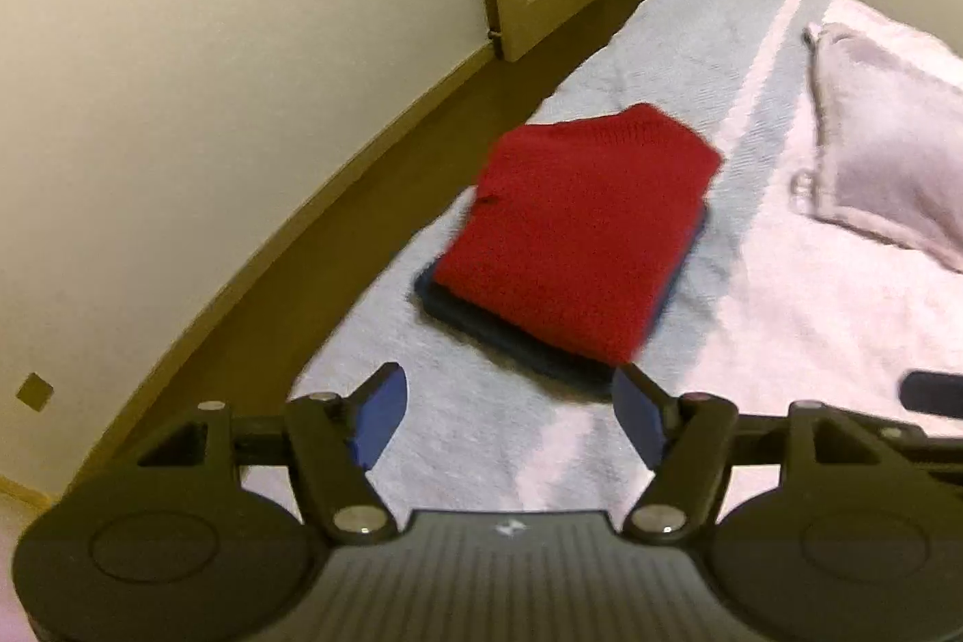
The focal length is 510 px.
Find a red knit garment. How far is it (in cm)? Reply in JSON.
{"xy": [571, 244], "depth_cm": 46.7}
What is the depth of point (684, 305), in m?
0.56
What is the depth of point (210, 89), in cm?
102.4
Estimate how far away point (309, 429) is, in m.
0.09
